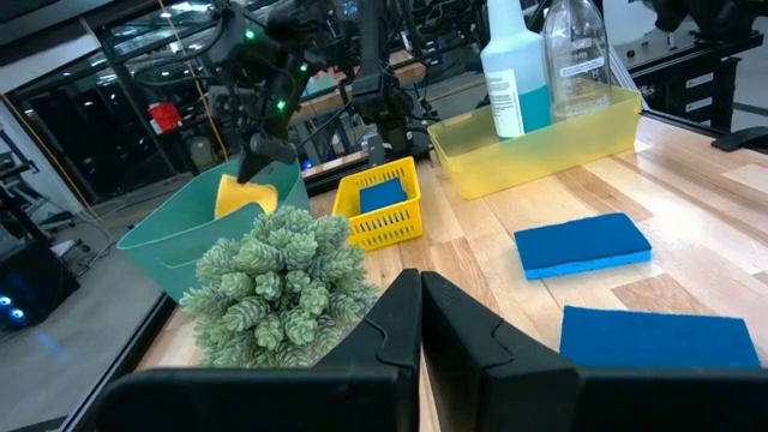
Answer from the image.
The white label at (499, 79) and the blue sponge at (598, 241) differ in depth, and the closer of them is the blue sponge.
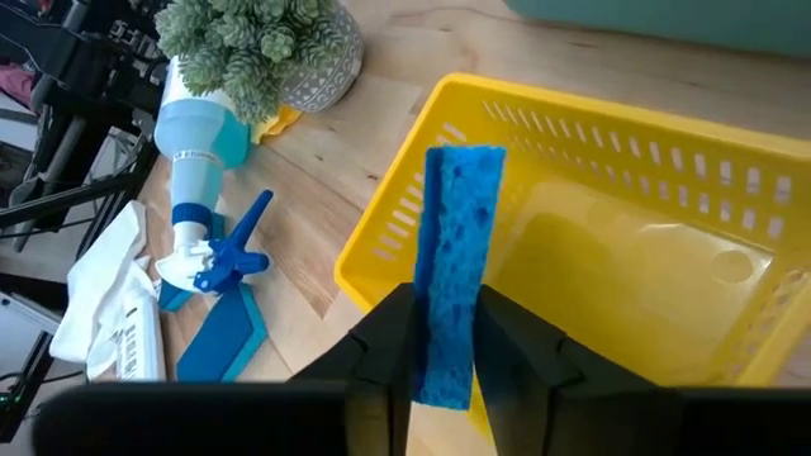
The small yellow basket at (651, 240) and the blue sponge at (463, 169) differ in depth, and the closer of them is the blue sponge.
